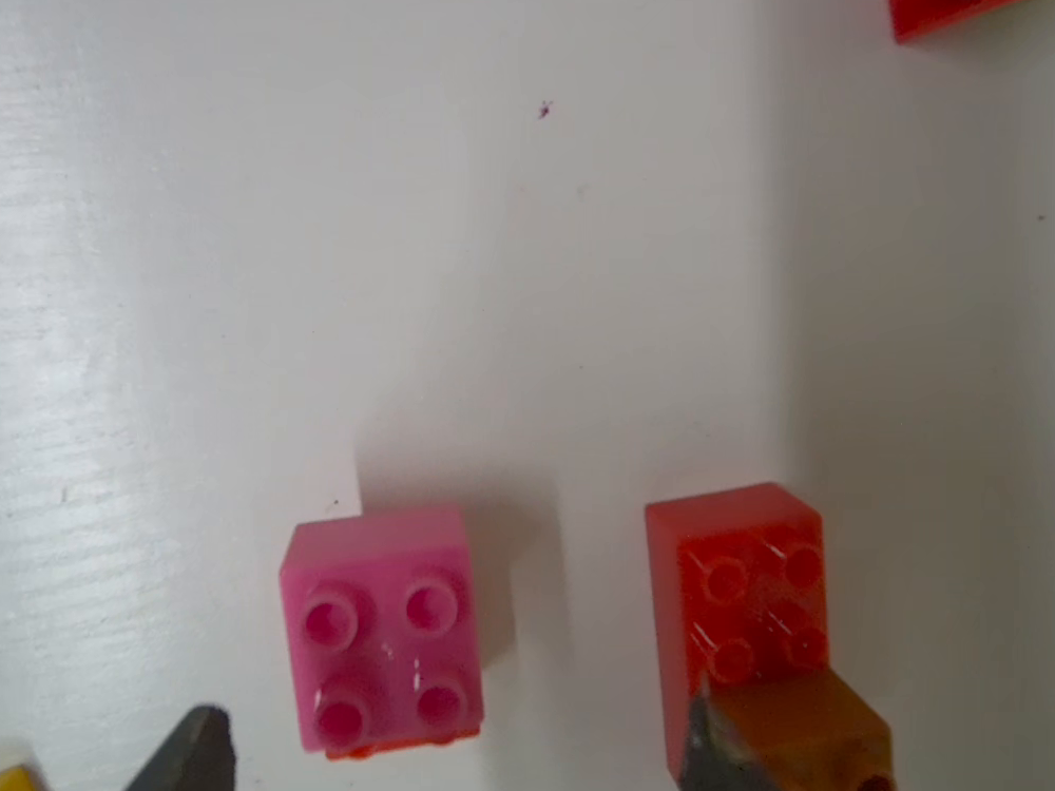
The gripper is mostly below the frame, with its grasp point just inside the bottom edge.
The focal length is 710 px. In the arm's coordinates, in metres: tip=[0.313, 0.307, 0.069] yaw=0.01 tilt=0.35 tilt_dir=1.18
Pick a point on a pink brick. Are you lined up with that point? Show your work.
Pink brick: pixel (383, 625)
Spot straight below the gripper: (431, 661)
Gap right in the image ≈ -0.008 m
Gap up in the image ≈ 0.006 m
Image right, in the arm's axes = (cos(yaw), sin(yaw)) = (cos(0.01), sin(0.01)) = (1.000, 0.010)
Image up, in the arm's axes = (-sin(yaw), cos(yaw)) = (-0.010, 1.000)
Move = gap right × image right + gap up × image up = -0.008 × (1.000, 0.010) + 0.006 × (-0.010, 1.000) = (-0.008, 0.006) m
Target = tip + move = (0.313, 0.307) + (-0.008, 0.006) = (0.305, 0.313) m
Length of the move = √((-0.008)² + 0.006²) = 0.010 m
Lined up (within 0.02 m)? 0.010 < 0.02, so yes
